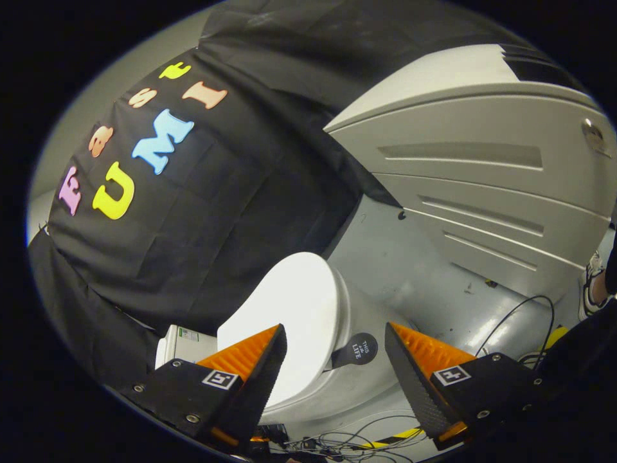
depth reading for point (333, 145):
111.3 centimeters
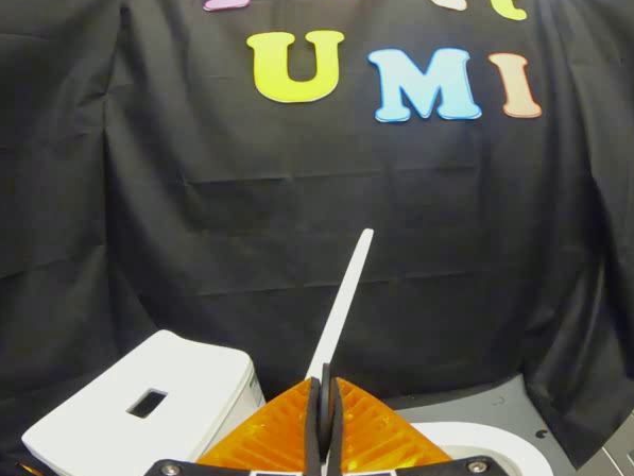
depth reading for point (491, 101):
101.9 centimeters
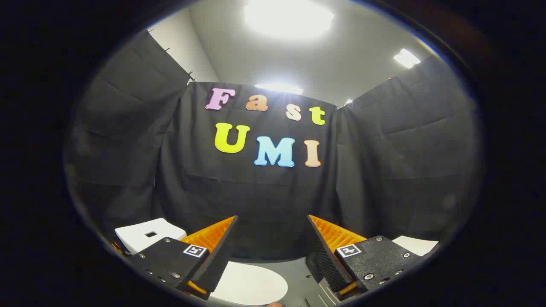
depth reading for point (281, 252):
109.3 centimeters
